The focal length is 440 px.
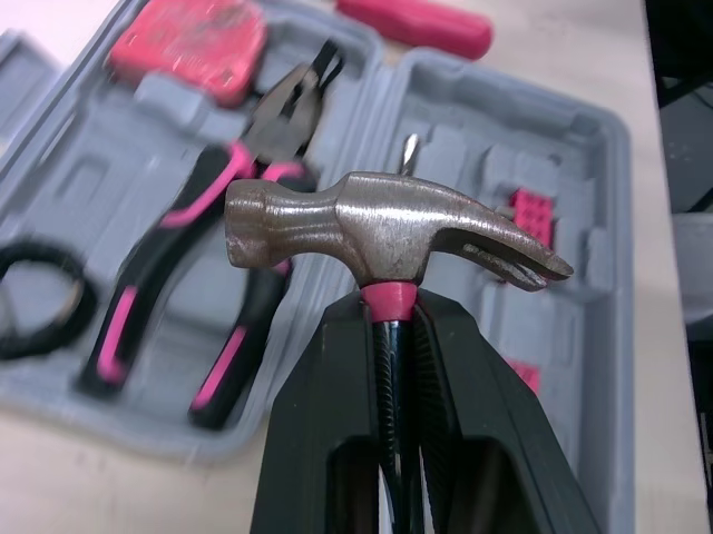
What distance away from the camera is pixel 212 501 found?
15.1 centimetres

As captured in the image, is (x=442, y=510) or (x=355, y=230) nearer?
(x=442, y=510)

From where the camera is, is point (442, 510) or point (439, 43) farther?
point (439, 43)

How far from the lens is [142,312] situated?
0.506 ft

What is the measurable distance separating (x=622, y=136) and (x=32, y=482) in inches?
11.24

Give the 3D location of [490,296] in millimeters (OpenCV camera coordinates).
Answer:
(54, 11, 176)

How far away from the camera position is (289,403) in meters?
0.067

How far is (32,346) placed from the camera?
14.6 cm

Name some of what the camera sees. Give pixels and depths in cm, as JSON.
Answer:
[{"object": "pliers", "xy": [260, 316], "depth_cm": 15.9}]

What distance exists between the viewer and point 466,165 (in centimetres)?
20.3

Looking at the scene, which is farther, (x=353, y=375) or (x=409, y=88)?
(x=409, y=88)

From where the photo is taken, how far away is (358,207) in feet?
0.316

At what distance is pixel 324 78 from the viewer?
20.9 centimetres

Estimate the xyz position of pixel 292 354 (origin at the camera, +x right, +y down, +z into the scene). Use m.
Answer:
(-0.023, 0.030, 0.156)

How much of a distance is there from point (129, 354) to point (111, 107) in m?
0.110

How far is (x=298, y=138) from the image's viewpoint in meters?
0.193

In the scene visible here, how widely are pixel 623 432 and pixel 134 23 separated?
0.862ft

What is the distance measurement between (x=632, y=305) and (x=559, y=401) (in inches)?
1.97
